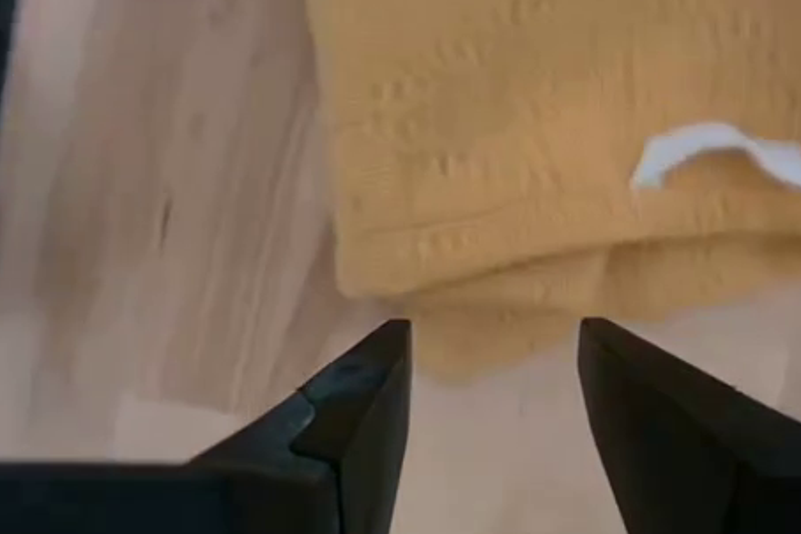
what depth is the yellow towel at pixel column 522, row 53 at Roughly 15.8 cm.
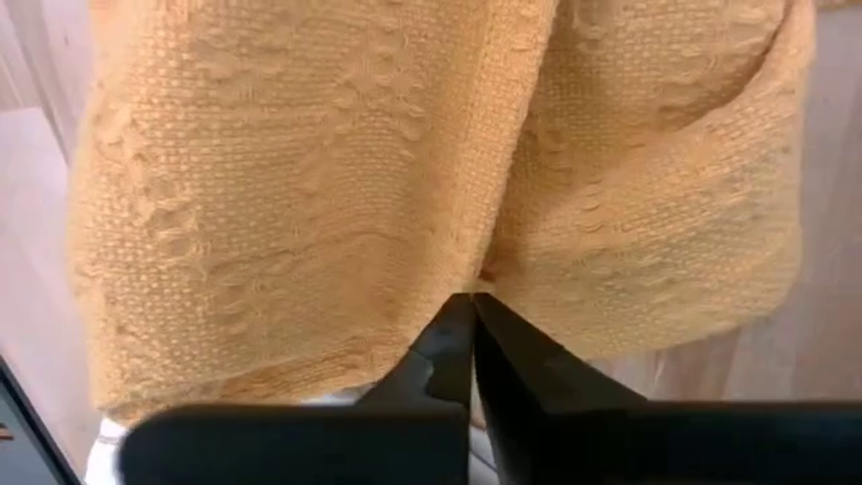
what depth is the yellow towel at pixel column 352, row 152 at Roughly 10.8 cm.
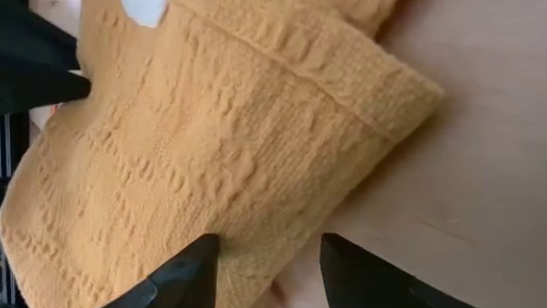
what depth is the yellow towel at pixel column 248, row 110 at Roughly 9.8 cm.
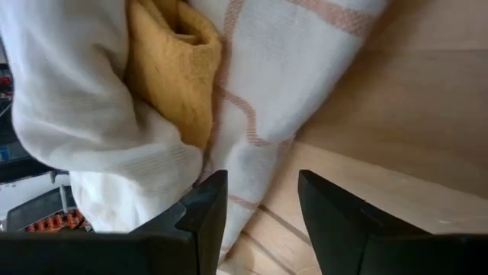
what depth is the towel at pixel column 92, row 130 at Roughly 12.2 cm.
